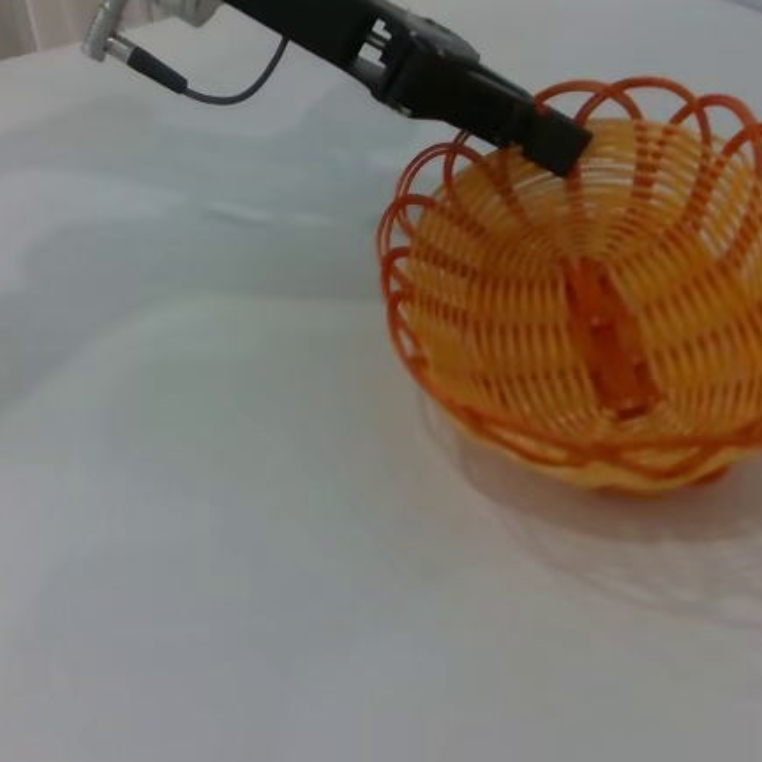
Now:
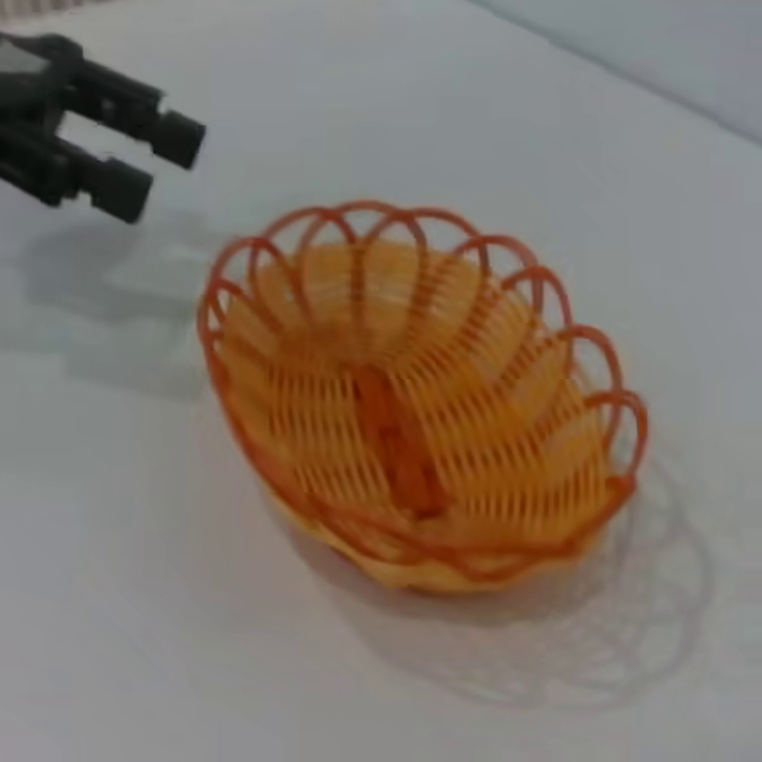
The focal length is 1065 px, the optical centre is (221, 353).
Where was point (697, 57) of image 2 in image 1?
out of view
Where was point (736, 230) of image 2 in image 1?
out of view
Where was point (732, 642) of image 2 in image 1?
out of view
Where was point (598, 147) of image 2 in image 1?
out of view
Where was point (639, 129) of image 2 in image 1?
out of view
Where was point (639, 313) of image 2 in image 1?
out of view
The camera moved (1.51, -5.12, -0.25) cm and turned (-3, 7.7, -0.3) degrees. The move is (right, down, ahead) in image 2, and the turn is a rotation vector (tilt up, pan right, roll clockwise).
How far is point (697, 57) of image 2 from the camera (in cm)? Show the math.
Match in image 1: out of view, so can't triangulate
Estimated depth ≈ 55.7 cm
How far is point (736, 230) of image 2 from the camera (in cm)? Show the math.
Match in image 1: out of view, so can't triangulate
Estimated depth ≈ 47.0 cm
